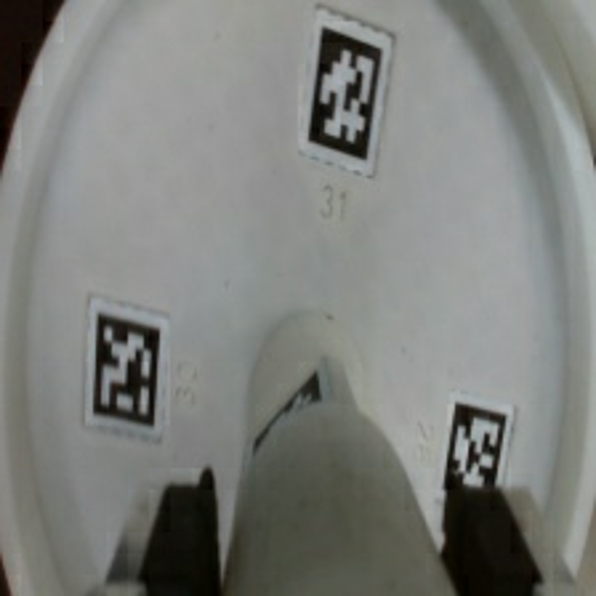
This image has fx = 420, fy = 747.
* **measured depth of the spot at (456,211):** 14 cm.
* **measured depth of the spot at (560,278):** 15 cm.
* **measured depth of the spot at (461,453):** 16 cm.
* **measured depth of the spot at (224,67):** 13 cm.
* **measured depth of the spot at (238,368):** 14 cm.
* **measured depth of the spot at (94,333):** 14 cm.
